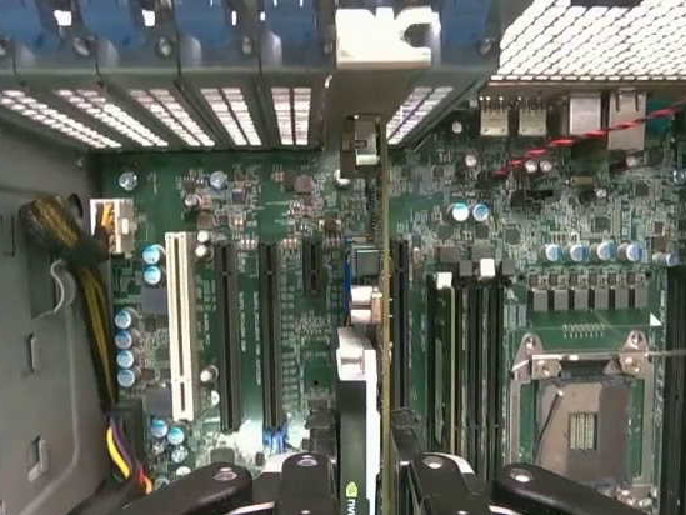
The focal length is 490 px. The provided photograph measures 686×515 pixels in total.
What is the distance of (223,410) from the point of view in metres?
0.233

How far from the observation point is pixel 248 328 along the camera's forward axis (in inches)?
9.31

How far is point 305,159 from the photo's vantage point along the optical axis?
9.32 inches

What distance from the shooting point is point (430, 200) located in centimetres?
24.3

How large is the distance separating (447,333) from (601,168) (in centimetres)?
11.6

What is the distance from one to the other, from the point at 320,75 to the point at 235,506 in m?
0.107

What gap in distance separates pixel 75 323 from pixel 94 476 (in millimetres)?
73

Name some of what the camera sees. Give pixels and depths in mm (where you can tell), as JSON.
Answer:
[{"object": "white retaining clip", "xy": [382, 34], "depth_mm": 125}, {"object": "red-and-black twisted wire", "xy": [560, 141]}, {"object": "gpu", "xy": [357, 389], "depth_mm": 137}, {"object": "CPU socket", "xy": [582, 408], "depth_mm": 250}, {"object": "motherboard", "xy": [309, 220], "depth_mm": 238}]

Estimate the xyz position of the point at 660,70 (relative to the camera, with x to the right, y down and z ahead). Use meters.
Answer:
(0.126, -0.074, 0.199)

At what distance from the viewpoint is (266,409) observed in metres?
0.235

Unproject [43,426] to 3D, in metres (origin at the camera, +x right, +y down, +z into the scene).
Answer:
(-0.113, 0.064, 0.179)

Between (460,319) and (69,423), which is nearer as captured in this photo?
(69,423)

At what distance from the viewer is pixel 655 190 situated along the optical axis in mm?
252

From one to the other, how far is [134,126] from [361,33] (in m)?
0.101

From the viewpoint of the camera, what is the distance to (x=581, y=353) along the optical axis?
0.250m

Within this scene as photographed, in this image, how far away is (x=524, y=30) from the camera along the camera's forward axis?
0.157 metres

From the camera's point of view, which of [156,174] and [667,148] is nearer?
[156,174]

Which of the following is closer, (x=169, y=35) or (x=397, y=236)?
(x=169, y=35)
